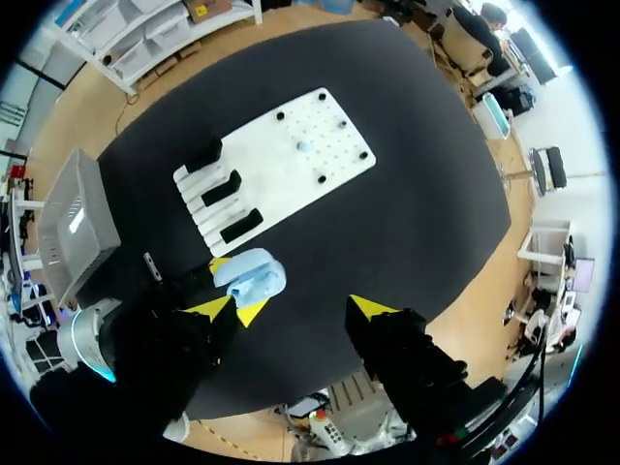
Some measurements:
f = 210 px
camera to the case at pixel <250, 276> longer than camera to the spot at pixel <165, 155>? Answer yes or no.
no
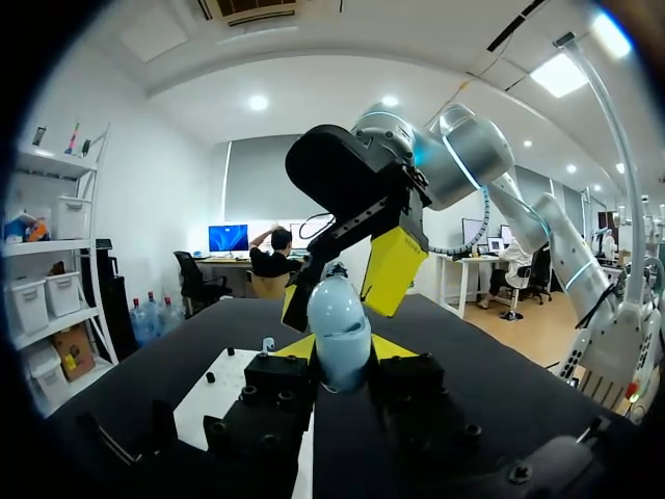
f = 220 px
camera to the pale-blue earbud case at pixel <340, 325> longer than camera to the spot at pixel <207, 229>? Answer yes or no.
no
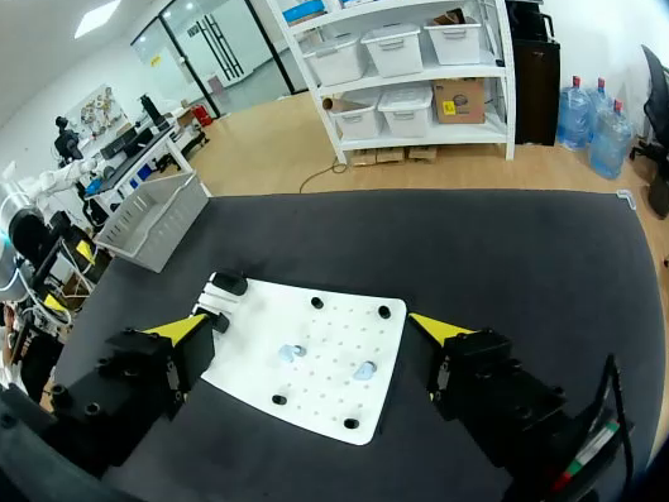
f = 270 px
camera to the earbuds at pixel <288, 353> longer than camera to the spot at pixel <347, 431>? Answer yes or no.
yes
